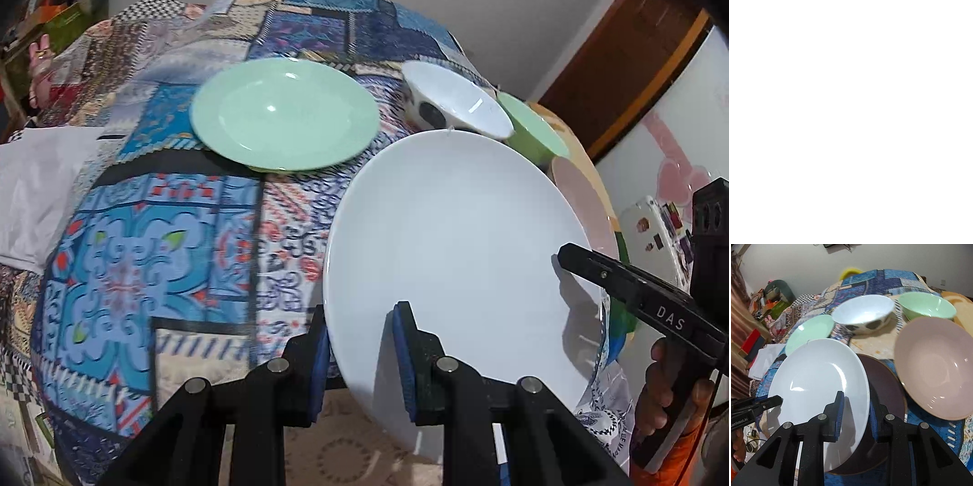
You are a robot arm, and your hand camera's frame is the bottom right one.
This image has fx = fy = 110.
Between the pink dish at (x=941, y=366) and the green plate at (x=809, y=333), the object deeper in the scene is the green plate.
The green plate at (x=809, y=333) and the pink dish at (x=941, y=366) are 0.36m apart.
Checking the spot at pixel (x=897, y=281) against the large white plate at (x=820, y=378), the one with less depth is the large white plate at (x=820, y=378).
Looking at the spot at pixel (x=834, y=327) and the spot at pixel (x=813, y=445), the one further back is the spot at pixel (x=834, y=327).
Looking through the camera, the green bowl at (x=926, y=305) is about 0.22m away.
